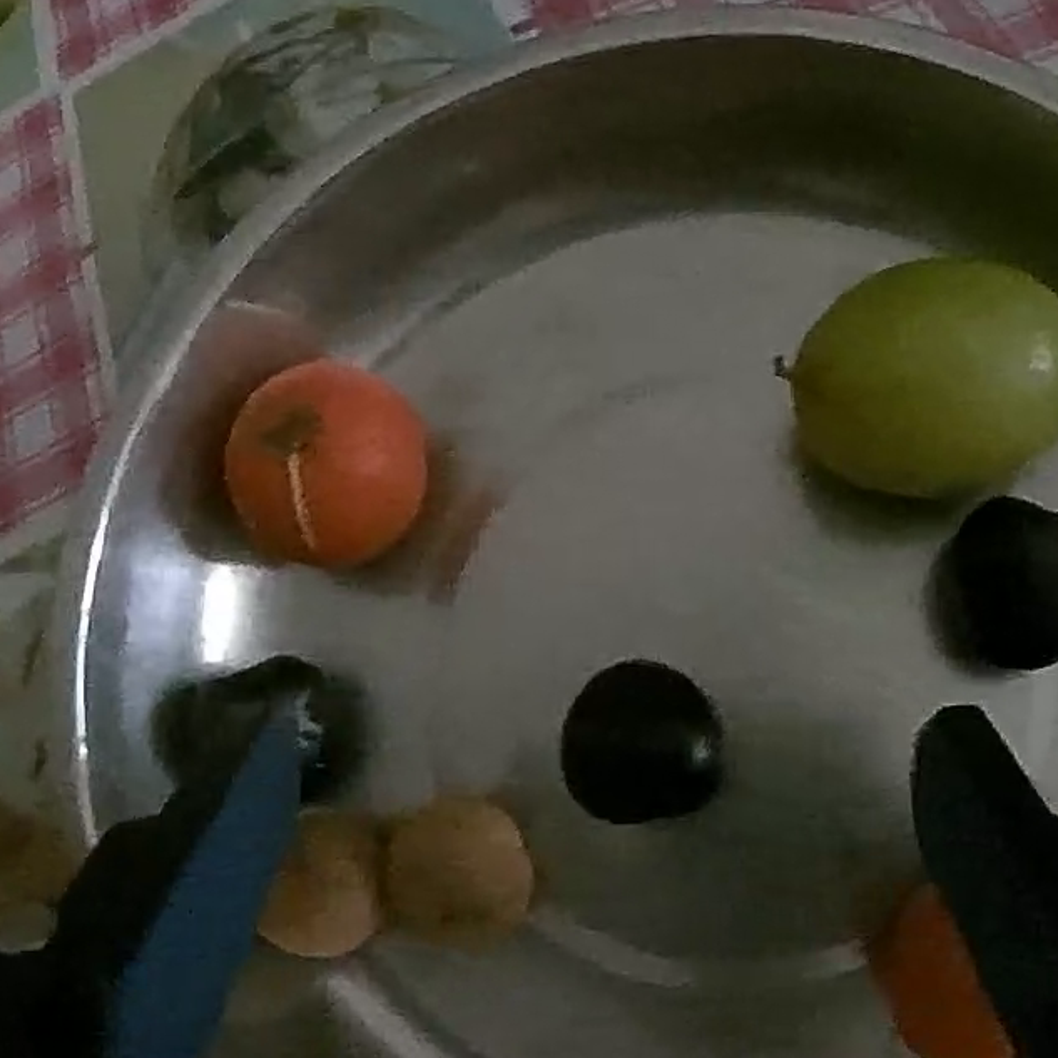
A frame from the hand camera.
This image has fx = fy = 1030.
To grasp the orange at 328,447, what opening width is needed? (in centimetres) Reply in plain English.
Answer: Roughly 3.6 centimeters.
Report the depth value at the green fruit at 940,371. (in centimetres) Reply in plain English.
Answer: Looks like 15.1 centimeters.
